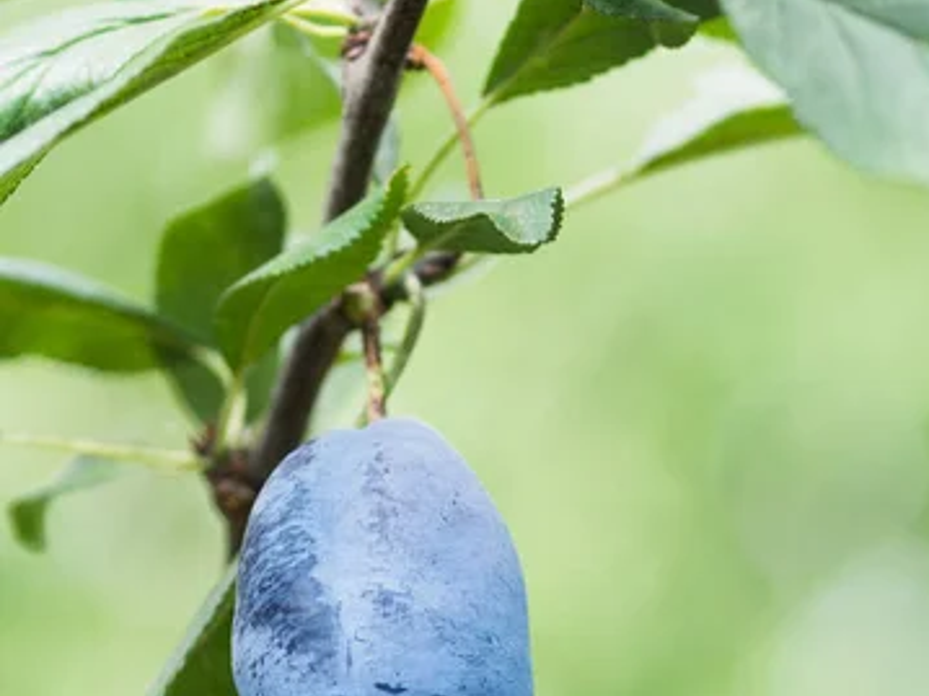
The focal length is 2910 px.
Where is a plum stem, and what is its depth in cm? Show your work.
Location: (456, 115)
Edges: (417, 42), (482, 197)
Size in the image = sqrt((482 - 417)^2 + (197 - 42)^2) = 168 px
Physical size: about 1.9 cm
Distance from the camera = focal length * physical size / size in the image = 2910 * 1.9 / 168 = 32.9 cm
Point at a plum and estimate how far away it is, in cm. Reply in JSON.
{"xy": [384, 632], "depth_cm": 27.8}
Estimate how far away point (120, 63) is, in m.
0.283
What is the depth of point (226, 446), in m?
0.347
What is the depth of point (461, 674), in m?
0.279
